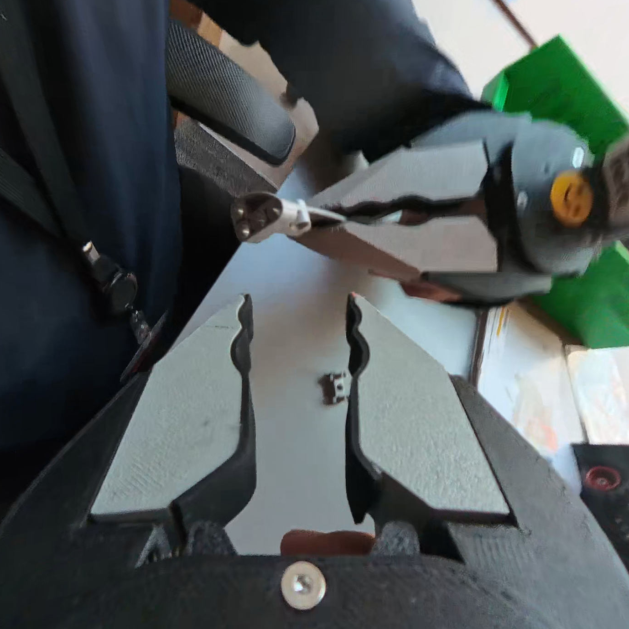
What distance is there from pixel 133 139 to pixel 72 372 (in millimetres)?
157

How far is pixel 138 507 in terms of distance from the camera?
60 millimetres

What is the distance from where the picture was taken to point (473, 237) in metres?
0.181

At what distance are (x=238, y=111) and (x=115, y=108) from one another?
0.714 feet

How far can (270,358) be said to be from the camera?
25.1 cm

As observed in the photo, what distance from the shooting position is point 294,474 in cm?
23.5

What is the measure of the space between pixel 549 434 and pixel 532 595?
1.206ft

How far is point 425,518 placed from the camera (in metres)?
0.062

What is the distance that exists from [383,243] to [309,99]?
20.5 centimetres

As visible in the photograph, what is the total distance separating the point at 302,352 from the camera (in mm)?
265

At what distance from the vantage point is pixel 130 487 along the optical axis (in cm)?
6.3

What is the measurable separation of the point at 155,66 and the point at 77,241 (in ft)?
0.395

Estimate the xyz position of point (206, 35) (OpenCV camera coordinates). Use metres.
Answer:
(-0.255, -0.644, 0.882)

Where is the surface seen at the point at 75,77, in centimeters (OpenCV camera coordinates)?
(-11.4, -11.2, 17.7)

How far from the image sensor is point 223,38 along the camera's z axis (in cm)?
128.2

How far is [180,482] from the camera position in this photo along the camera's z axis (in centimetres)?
6.5

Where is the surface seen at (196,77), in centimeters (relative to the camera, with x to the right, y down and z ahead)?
(-12.0, -23.8, 38.0)
